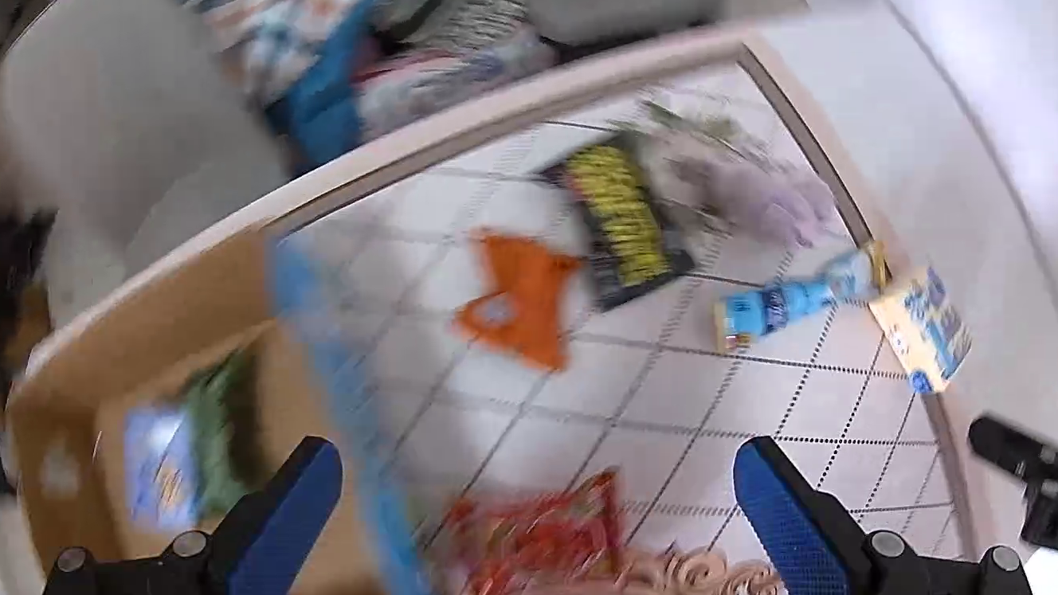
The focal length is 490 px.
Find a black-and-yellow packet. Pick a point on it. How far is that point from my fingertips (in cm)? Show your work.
Where the fingertips would meet: pixel (534, 425), depth: about 13.1 cm
Black-and-yellow packet: pixel (624, 219), depth: about 33.0 cm
Forward = object depth - fingertip depth = 33.0 - 13.1 = 19.9 cm
Right of the fingertips: about 6.2 cm
Down from the fingertips: about -8.9 cm
Distance = sqrt(forward^2 + right^2 + down^2) = sqrt(19.9^2 + 6.2^2 + (-8.9)^2) = 22.7 cm
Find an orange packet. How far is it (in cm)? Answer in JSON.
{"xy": [519, 303], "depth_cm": 28.5}
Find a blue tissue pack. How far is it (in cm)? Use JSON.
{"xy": [158, 464], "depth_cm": 27.4}
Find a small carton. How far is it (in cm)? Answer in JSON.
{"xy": [925, 326], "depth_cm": 27.9}
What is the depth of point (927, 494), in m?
0.289
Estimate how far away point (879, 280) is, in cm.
32.5
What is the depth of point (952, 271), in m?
0.336
